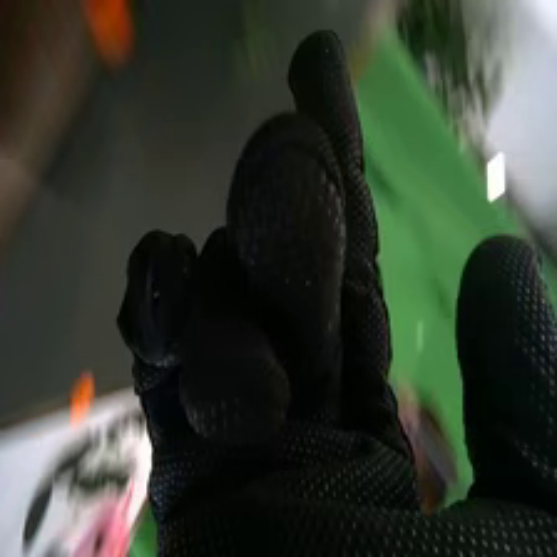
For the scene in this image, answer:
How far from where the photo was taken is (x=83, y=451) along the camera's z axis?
0.218m

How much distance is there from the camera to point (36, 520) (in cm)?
19.8

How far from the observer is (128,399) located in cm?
25.0

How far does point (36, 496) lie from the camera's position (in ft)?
0.614

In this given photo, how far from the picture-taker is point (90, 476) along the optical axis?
245 millimetres

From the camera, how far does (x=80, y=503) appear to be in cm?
24.8

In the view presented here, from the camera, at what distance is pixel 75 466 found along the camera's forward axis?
0.217 metres

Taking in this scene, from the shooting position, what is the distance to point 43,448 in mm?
176

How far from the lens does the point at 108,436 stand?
24.3 centimetres
